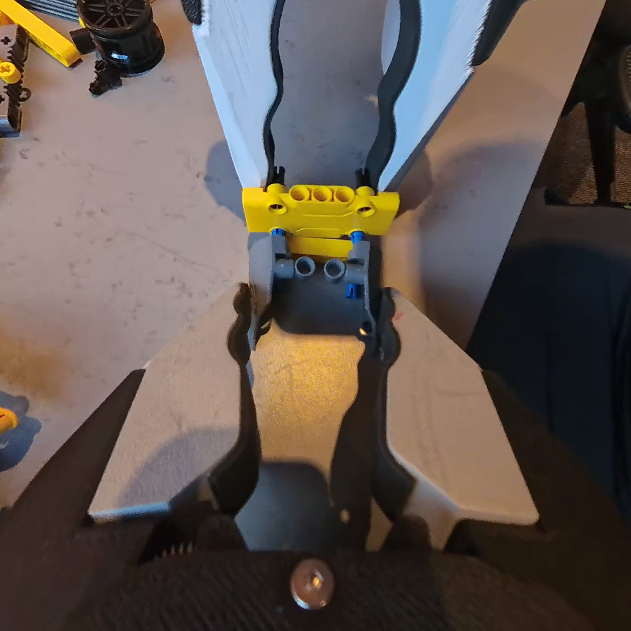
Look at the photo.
<question>Where along the depth axis is the point at <75, 54>, counting from the camera in cm?</question>
<answer>17.6</answer>
<question>Where along the depth axis is the point at <91, 38>, counting from the camera in cm?</question>
<answer>17.8</answer>
<question>Where along the depth axis is the point at <558, 163>, counting from the camera in cm?</question>
<answer>99.0</answer>
<question>Where along the depth axis is the point at <378, 59>, counting from the camera in cm?</question>
<answer>19.2</answer>
<question>Where along the depth axis is the point at <337, 22>, counting from the camera in cm?</question>
<answer>19.6</answer>
<question>Where along the depth axis is the point at <349, 612>, counting from the camera in cm?</question>
<answer>4.6</answer>
<question>From this vantage point, how far off is the point at <7, 108> in cm?</question>
<answer>16.1</answer>
